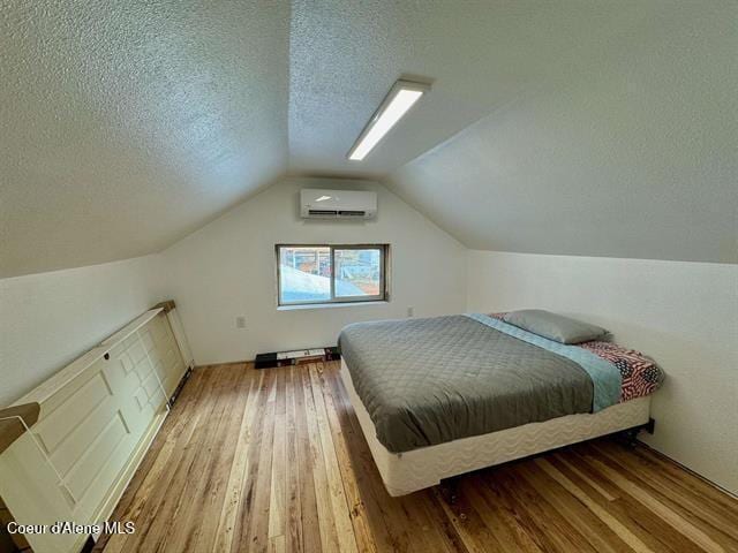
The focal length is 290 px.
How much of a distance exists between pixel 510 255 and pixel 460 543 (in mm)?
2885

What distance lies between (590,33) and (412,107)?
82 cm

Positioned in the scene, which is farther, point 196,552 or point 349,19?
point 196,552

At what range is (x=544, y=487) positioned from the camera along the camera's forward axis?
1.77m

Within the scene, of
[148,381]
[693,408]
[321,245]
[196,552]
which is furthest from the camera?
[321,245]

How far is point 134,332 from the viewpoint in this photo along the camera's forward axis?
2346 mm

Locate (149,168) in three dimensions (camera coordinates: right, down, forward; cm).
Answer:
(-107, -53, 139)

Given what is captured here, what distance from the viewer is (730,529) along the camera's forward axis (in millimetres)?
1502

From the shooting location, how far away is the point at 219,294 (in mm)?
3338

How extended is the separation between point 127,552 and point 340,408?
1.50 m

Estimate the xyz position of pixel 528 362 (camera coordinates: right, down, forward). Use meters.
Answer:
(1.09, 0.59, 1.96)

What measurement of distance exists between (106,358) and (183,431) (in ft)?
2.64

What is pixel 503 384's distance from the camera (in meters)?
1.71

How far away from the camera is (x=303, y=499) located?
1.68 m

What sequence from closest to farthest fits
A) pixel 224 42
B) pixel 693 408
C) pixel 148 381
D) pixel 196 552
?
1. pixel 224 42
2. pixel 196 552
3. pixel 693 408
4. pixel 148 381

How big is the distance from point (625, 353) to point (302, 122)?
9.30 ft

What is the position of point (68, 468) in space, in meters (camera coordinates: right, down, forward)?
(-1.50, 0.96, 1.43)

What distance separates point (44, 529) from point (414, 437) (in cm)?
166

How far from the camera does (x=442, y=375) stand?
180 centimetres

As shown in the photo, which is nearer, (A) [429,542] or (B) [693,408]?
(A) [429,542]

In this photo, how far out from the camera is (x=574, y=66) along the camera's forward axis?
4.06 ft

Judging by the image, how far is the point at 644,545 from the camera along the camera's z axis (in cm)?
143

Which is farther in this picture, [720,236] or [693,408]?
[693,408]
